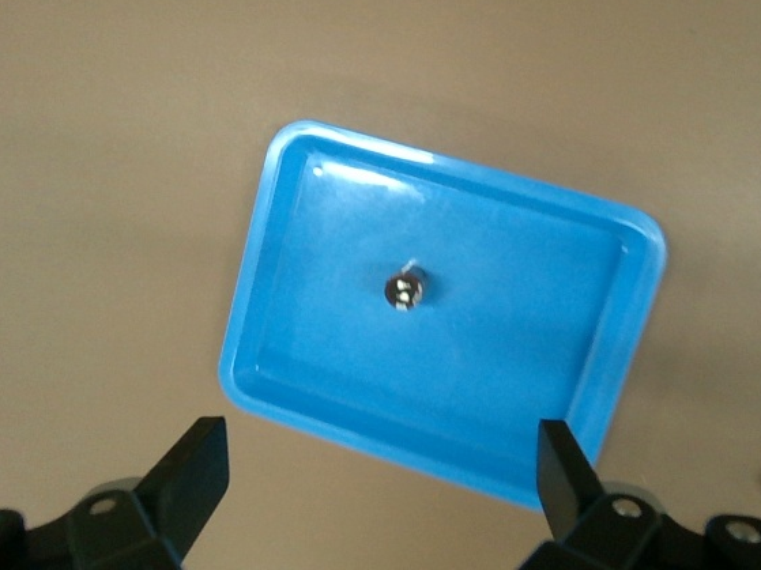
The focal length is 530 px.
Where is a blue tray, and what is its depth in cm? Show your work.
Location: (522, 335)
Edges: (243, 261), (627, 370)
Size in the image = sqrt((627 - 243)^2 + (370 - 261)^2) = 399 px
Physical size: about 33.4 cm
Distance from the camera = focal length * physical size / size in the image = 530 * 33.4 / 399 = 44.4 cm
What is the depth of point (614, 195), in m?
0.438
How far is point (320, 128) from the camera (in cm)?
43.3
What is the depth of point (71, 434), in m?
0.530
